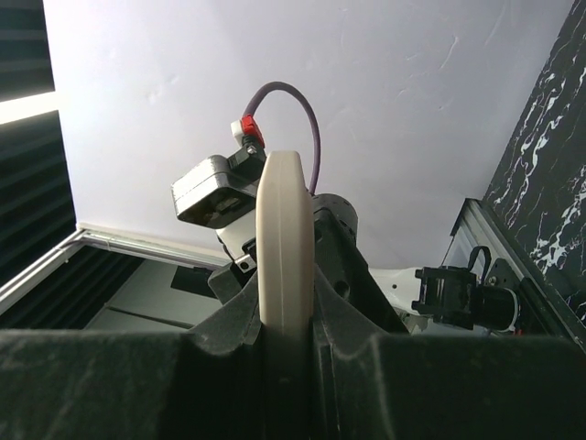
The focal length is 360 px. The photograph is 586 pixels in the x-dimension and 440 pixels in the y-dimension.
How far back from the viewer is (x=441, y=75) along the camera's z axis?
66.2cm

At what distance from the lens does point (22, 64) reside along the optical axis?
247.3cm

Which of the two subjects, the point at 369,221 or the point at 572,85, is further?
the point at 369,221

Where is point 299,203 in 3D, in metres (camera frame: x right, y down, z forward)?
(0.001, -0.005, 0.083)

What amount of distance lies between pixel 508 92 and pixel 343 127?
30.6 centimetres

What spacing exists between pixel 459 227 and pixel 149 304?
11.000 ft

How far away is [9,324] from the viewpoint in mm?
2712

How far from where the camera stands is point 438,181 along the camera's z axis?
0.760m

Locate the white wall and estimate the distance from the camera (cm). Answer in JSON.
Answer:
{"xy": [385, 100], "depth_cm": 69.8}

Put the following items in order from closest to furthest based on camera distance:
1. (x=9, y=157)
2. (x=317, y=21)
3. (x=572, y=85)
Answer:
(x=572, y=85), (x=317, y=21), (x=9, y=157)

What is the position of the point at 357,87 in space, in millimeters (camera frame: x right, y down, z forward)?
(124, -264, 695)

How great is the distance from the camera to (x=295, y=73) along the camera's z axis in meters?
0.698

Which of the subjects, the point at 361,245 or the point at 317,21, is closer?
the point at 317,21

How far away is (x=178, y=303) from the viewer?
3523mm

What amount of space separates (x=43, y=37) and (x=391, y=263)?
3.059 m

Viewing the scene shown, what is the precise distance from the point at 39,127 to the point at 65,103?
232.6 cm

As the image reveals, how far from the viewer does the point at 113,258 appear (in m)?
3.641

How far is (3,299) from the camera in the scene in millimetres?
714
